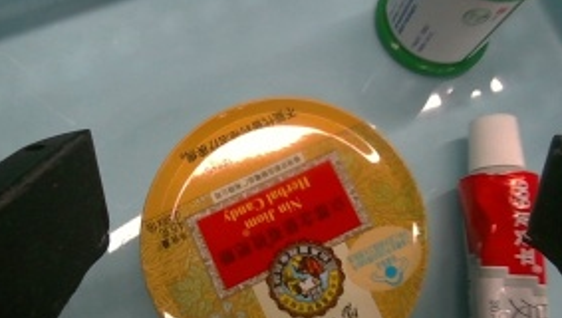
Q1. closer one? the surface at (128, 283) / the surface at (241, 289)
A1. surface at (241, 289)

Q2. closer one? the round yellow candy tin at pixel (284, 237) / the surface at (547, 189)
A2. surface at (547, 189)

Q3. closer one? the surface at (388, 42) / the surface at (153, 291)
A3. surface at (153, 291)

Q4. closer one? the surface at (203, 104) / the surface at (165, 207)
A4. surface at (165, 207)

